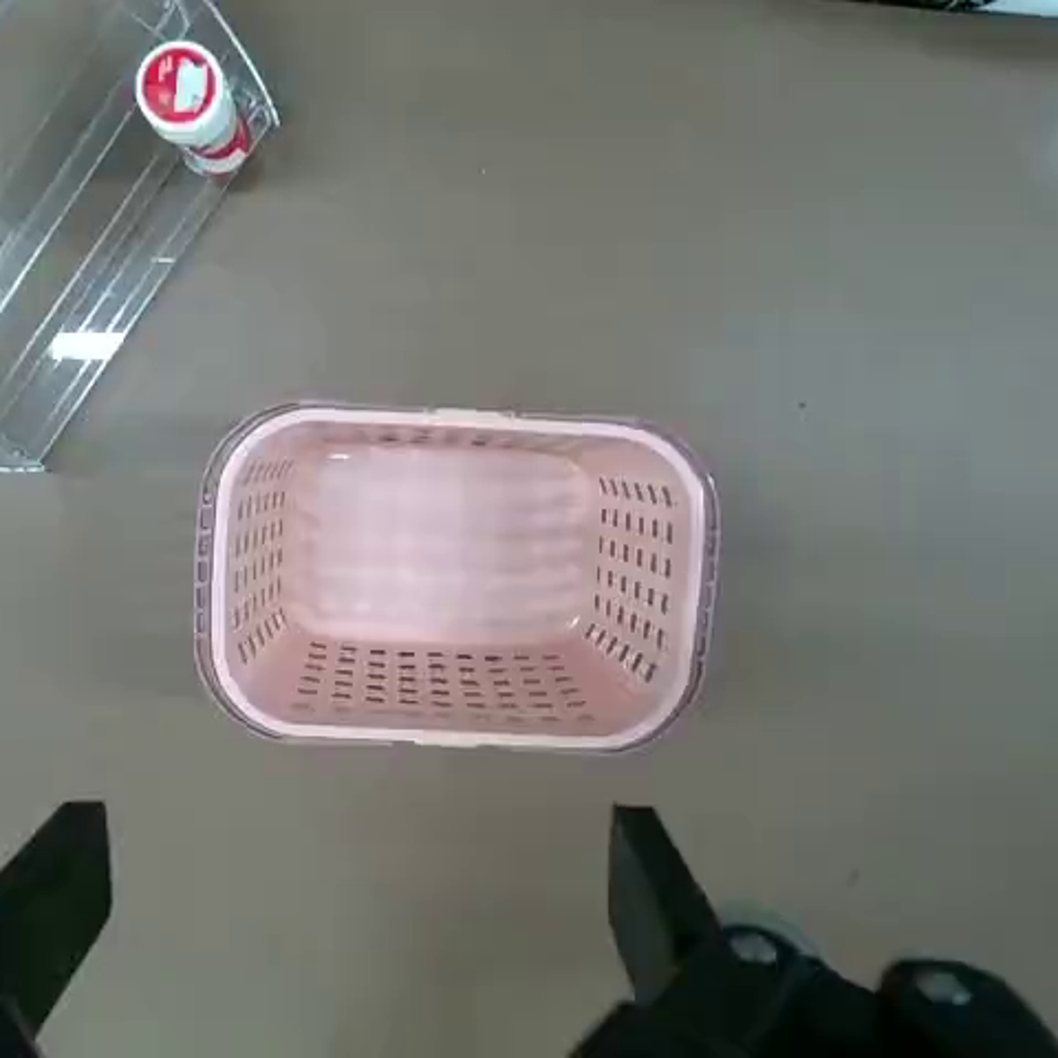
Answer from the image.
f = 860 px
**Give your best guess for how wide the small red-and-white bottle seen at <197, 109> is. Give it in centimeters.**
5

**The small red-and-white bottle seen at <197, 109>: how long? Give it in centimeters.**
9

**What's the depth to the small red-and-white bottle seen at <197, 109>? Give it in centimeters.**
51

